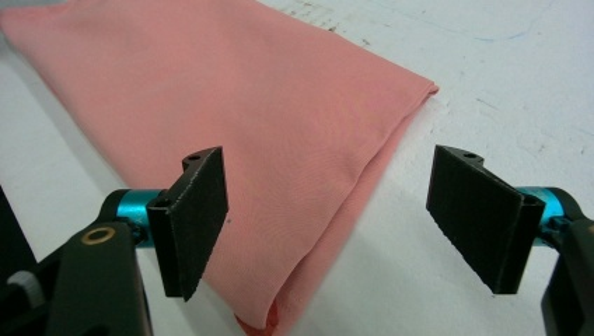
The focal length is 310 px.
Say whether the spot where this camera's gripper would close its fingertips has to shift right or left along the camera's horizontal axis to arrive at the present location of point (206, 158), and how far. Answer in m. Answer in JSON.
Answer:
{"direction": "left", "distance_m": 0.035}

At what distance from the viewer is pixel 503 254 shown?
0.236ft

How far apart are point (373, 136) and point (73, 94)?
0.684 ft

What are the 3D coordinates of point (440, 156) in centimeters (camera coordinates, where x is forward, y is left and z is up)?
(9.5, -4.5, 0.4)

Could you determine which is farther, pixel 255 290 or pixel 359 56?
pixel 359 56

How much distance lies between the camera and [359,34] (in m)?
0.244

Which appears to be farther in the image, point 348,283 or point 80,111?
point 80,111

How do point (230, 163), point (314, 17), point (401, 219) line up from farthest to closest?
1. point (314, 17)
2. point (230, 163)
3. point (401, 219)

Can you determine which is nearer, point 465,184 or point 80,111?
point 465,184

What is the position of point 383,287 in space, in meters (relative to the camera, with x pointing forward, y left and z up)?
(0.128, -0.037, -0.051)

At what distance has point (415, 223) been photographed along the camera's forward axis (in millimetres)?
145

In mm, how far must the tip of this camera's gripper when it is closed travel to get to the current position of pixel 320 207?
37

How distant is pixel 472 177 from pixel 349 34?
0.197 m

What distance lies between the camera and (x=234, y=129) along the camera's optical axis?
183 mm

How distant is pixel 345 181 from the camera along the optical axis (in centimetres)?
15.4

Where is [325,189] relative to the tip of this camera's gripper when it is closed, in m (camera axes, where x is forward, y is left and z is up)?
(0.040, -0.006, -0.005)

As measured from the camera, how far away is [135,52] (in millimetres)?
237

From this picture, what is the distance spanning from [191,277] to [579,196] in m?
0.180

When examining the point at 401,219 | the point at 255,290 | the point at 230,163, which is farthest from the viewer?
the point at 230,163

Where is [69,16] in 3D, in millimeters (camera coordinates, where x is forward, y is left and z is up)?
(269, 202, 135)

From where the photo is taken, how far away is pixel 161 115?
0.195 meters

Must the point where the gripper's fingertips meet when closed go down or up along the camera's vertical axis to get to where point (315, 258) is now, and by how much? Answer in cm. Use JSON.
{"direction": "down", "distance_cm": 3.4}

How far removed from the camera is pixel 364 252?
138mm

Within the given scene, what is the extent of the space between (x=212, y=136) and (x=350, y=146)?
8.2cm

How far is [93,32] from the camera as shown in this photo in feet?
0.835

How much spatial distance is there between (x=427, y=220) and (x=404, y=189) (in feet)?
0.063

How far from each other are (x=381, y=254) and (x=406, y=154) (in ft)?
0.201
